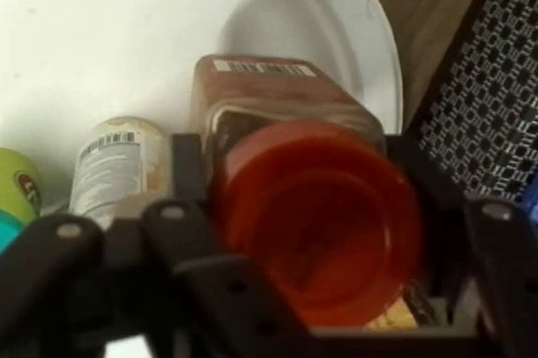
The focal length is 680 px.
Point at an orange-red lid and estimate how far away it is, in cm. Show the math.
Pixel: (312, 199)
Edge pixels: (244, 140), (399, 293)
Span in the image = √((399 − 244)² + (293 − 140)²) = 218 px
Real span ≈ 4.4 cm
Depth = focal length × real span ÷ span in the image = 680 × 4.4 ÷ 218 = 13.7 cm
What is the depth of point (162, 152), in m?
0.250
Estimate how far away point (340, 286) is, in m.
0.138
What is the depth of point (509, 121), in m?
0.220
